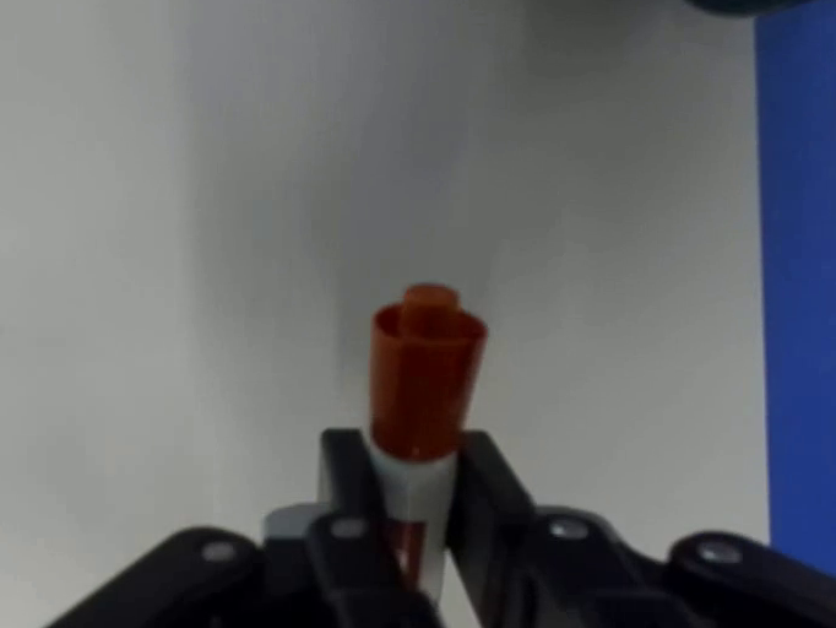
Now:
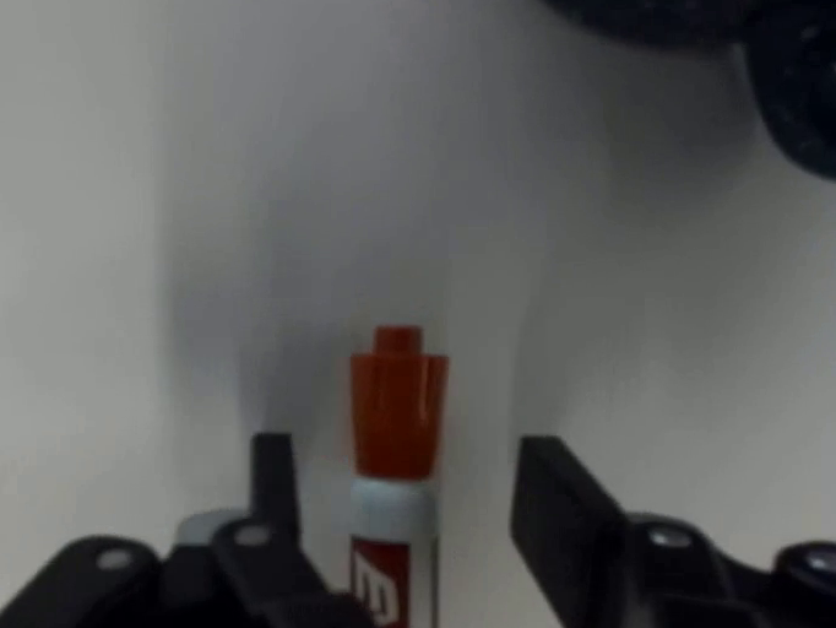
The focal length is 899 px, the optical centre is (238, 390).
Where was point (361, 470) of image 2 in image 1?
moved
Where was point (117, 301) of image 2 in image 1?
[83, 168]
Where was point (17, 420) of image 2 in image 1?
[2, 281]
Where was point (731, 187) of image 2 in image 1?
[642, 30]
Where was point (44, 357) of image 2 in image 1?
[22, 223]
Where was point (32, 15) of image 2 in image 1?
out of view
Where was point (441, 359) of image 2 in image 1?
moved
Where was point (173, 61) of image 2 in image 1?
out of view
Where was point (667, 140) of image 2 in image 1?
out of view
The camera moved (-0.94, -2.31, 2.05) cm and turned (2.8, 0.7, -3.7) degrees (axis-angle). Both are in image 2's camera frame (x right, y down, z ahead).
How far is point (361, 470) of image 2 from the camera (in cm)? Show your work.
Same point in image 1: it moved, so can't triangulate
Estimated depth ≈ 17.7 cm
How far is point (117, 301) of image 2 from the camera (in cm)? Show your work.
Same point in image 1: (83, 168)
Lens distortion: small
With the camera's turn undone = (83, 168) rotated by (-2.8, -0.7, 3.7) degrees = (87, 204)
Shift in y = 204 - 301 = -97 px
Pixels from centre = 204 - 390 = -186 px
Depth = (focal length · move down - pixels from centre · move ahead) / shift = (899 · (-2.31) - (-186) · 2.05) / (-97) = (-2076.69 - (-381.3)) / (-97) = -1695.39 / (-97) = 17.5 cm
